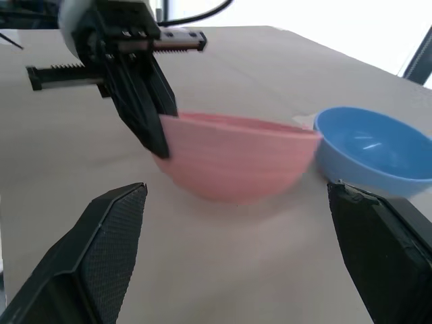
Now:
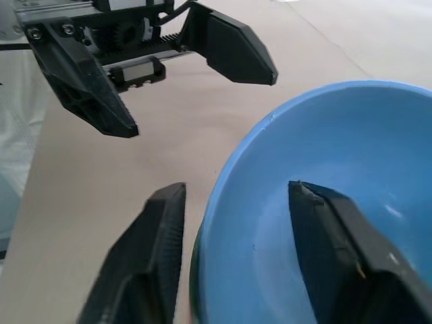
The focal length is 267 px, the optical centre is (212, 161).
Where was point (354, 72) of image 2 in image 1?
[235, 75]
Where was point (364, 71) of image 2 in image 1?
[241, 75]
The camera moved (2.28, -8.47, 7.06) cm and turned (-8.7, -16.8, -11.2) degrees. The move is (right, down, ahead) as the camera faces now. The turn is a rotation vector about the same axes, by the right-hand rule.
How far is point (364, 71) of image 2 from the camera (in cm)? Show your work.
Match in image 1: (241, 75)
Lens distortion: small
Without the rotation = (241, 75) rotated by (8.7, 16.8, 11.2) degrees = (354, 34)
Disparity in y = 34 - 71 = -37 px
Pixels from centre = 34 - 161 = -127 px
Depth = (focal length * move down - pixels from centre * move ahead) / disparity = (267 * (-8.47) - (-127) * 7.06) / (-37) = (-2261.49 - (-896.62)) / (-37) = -1364.87 / (-37) = 36.9 cm
